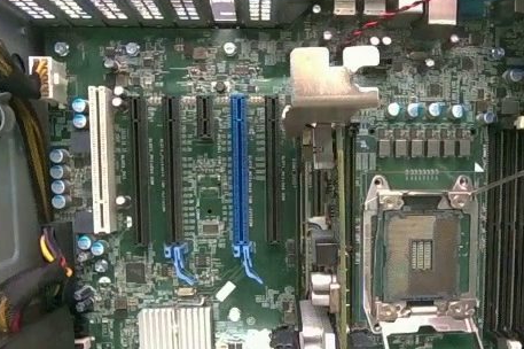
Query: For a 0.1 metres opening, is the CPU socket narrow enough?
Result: Yes.
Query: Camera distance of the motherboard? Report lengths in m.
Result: 0.283 metres.
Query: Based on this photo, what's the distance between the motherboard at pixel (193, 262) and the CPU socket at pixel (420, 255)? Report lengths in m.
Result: 0.145 metres.
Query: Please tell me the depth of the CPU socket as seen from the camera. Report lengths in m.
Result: 0.292 metres.
